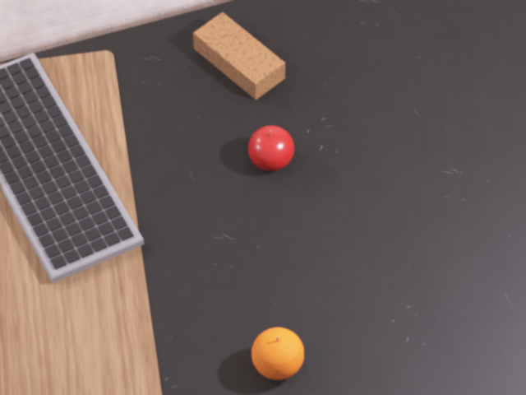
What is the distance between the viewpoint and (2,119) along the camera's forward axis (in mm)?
2709

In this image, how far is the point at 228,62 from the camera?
8.989ft

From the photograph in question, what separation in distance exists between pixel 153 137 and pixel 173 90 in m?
0.086

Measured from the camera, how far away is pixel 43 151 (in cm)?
267.3

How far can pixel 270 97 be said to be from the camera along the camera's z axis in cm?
274.4

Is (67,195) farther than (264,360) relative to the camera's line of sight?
Yes

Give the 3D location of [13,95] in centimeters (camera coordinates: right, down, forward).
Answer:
(-34.0, -14.0, 273.0)

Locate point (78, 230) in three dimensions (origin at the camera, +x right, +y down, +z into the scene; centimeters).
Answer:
(-23.9, 4.3, 259.5)

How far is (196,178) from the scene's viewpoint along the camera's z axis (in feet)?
8.742

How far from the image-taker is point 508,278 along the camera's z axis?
256.3 cm

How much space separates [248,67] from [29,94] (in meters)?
0.300

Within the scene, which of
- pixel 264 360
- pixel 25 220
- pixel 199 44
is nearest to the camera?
pixel 264 360

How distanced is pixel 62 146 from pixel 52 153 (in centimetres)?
1.7

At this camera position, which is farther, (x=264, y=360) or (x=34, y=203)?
(x=34, y=203)

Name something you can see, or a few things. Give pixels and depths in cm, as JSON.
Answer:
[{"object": "keyboard", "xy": [56, 177], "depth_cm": 264.7}]

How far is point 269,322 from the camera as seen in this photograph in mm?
2530

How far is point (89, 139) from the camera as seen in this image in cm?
270.4

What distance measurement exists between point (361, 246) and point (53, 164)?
1.395ft
